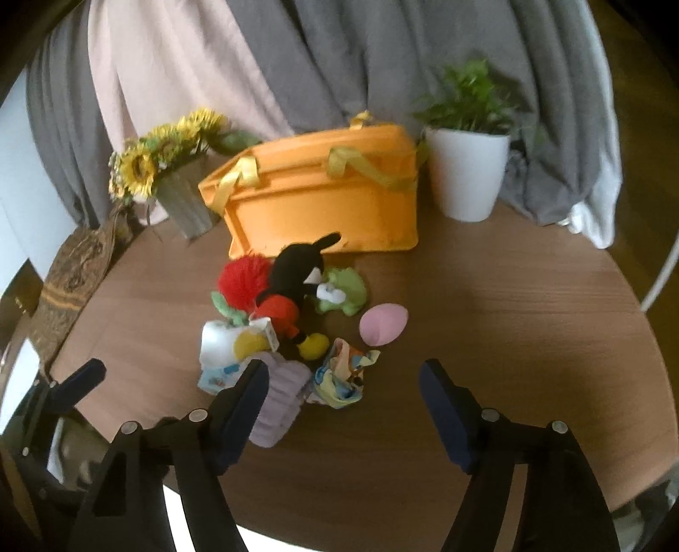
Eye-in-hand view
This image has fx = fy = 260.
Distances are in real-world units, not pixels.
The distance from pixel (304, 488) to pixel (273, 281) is 19.3 centimeters.
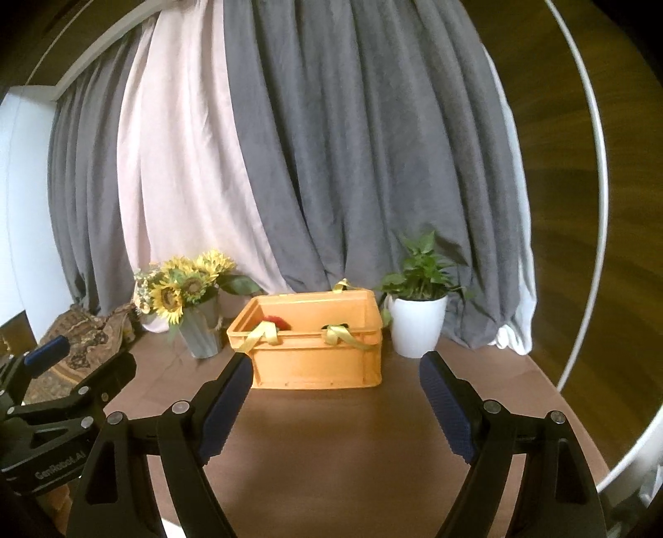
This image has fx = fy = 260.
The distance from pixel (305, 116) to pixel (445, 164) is 33.7 centimeters.
